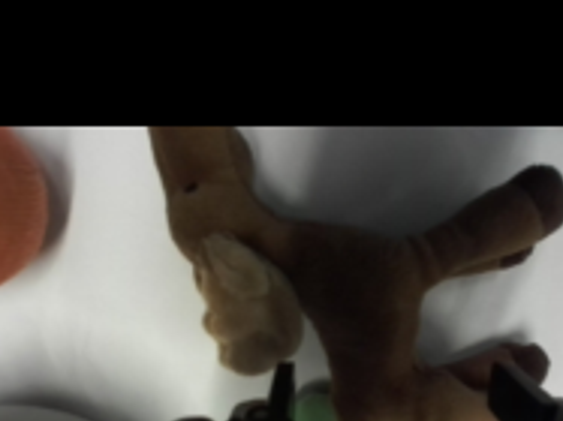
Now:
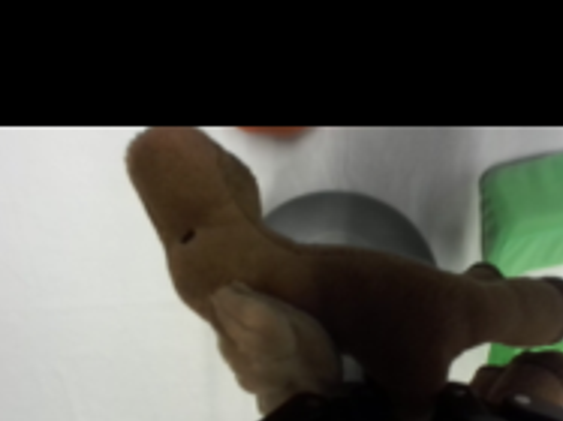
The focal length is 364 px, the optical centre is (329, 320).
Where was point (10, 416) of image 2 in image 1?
out of view
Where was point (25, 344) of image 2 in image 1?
out of view
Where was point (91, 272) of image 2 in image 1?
out of view
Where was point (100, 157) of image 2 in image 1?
out of view
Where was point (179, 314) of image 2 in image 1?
out of view
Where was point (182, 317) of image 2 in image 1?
out of view
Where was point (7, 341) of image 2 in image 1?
out of view
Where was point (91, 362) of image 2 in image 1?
out of view
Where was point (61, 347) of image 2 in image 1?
out of view
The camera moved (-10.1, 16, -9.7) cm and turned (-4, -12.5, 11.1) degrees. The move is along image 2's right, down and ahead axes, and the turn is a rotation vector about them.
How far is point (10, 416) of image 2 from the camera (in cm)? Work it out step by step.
Match in image 1: out of view, so can't triangulate
Depth by eye ≈ 44.7 cm
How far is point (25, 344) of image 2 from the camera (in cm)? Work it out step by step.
Match in image 1: out of view, so can't triangulate
Depth by eye ≈ 41.1 cm
